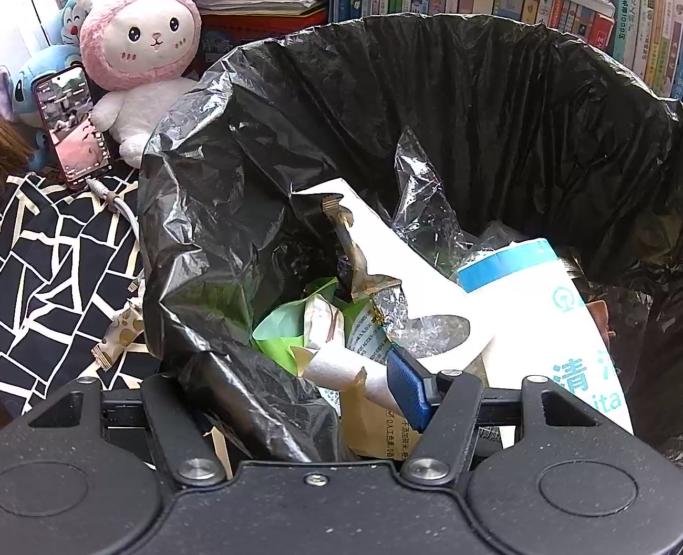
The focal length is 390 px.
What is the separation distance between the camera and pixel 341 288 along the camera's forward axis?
0.258 m

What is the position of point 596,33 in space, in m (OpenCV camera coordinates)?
(0.289, -0.263, 0.301)

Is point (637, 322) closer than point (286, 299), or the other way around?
point (637, 322)

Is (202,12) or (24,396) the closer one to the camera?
(24,396)

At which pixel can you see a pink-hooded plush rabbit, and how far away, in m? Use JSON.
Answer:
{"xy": [145, 50], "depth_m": 0.360}

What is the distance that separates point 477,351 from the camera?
15.6 cm

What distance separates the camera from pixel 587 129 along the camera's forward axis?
0.186 metres

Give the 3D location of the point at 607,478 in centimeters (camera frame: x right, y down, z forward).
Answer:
(4.9, 3.7, 5.2)

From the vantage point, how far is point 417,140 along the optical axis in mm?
242

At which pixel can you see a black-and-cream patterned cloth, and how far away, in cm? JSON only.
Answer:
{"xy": [51, 287], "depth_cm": 34.5}

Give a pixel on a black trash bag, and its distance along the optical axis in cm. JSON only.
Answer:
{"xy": [503, 103], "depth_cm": 21.1}

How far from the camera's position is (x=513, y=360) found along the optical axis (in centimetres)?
15.4

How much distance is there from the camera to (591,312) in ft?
0.544

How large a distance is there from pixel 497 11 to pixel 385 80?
0.958 feet

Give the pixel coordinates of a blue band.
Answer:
[507,265]

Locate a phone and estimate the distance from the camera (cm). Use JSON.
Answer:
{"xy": [72, 126], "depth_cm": 38.9}

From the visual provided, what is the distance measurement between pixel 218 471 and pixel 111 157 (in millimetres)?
498

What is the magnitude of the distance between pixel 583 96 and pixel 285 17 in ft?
1.262

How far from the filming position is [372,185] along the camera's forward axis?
262 millimetres

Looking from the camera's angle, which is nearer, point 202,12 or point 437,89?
point 437,89

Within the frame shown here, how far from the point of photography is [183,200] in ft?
0.380

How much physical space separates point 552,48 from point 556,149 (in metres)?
0.063
